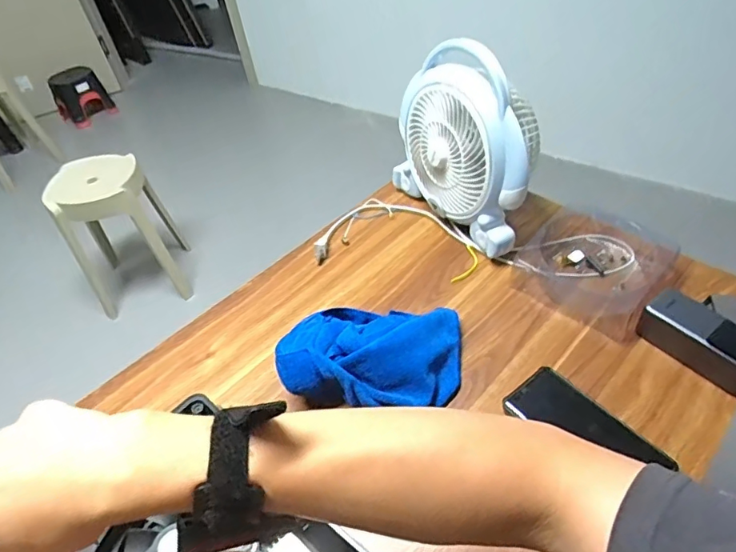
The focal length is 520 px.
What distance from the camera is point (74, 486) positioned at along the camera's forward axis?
267 mm

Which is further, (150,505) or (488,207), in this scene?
(488,207)

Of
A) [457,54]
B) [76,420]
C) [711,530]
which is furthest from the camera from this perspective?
[457,54]

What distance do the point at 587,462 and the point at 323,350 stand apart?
13.39 inches

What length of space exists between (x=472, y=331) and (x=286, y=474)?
16.70 inches

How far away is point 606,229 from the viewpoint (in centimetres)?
74.9

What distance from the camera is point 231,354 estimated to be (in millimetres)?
680

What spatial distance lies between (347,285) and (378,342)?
0.18 m

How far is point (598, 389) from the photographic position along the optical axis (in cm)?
58.3

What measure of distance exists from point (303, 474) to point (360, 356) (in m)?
0.30

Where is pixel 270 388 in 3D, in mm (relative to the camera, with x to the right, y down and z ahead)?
(-120, 139, 643)

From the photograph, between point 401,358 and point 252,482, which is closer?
point 252,482

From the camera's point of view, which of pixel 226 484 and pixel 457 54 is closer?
pixel 226 484

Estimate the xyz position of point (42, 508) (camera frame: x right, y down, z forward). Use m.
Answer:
(-0.165, 0.118, 0.269)

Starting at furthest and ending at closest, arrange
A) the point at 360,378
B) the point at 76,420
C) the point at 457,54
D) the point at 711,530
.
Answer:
the point at 457,54, the point at 360,378, the point at 76,420, the point at 711,530

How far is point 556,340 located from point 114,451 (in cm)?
51.5

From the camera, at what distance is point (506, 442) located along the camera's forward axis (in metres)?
0.28

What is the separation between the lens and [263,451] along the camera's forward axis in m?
0.28

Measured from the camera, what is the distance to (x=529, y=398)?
572 mm

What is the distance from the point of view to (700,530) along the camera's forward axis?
0.24 meters

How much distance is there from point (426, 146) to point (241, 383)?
425mm

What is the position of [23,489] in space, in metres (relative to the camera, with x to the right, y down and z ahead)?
(-0.176, 0.109, 0.272)

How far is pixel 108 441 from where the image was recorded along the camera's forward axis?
281 millimetres
